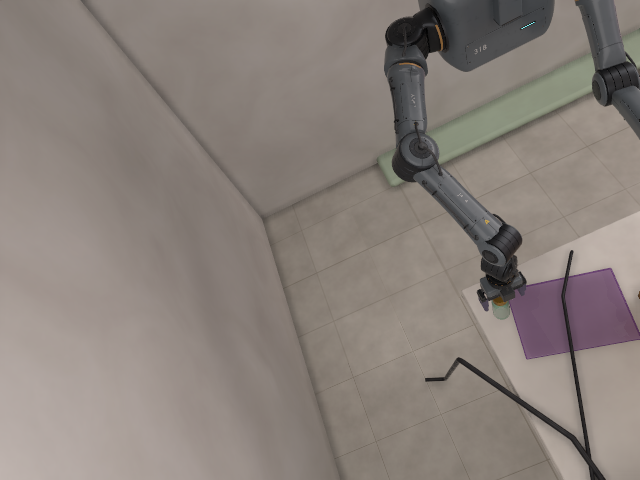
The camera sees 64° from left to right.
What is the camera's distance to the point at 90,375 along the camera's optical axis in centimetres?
95.9

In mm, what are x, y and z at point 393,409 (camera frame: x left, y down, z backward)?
(-321, 740, -2224)

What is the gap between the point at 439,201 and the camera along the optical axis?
119.8 centimetres

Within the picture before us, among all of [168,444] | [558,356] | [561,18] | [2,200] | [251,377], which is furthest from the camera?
[561,18]

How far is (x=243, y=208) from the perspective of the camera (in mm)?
2695

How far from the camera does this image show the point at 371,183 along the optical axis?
112.88 inches

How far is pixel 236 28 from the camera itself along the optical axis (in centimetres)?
204.7

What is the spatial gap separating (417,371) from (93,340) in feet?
5.194

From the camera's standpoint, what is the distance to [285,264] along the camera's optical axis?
2796 mm

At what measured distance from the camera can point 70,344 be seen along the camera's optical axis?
3.100 ft

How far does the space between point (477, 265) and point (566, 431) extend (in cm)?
117.1

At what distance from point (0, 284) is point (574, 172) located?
96.12 inches

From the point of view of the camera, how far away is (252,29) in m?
2.071

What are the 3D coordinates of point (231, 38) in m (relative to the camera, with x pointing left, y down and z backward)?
(0.360, -0.821, -2.074)

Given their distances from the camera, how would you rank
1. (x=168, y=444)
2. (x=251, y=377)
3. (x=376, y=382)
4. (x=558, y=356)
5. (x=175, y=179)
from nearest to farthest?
(x=168, y=444)
(x=558, y=356)
(x=251, y=377)
(x=175, y=179)
(x=376, y=382)

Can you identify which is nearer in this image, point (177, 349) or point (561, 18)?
point (177, 349)

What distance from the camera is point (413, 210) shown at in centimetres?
268.6

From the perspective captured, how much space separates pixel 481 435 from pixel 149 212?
1547 millimetres

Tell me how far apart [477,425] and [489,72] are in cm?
173.1

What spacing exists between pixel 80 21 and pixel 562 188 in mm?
2168

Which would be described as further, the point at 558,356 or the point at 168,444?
the point at 558,356

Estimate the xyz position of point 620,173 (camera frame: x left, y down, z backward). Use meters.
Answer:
(-1.415, -0.313, -2.398)

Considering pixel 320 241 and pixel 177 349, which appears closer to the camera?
pixel 177 349
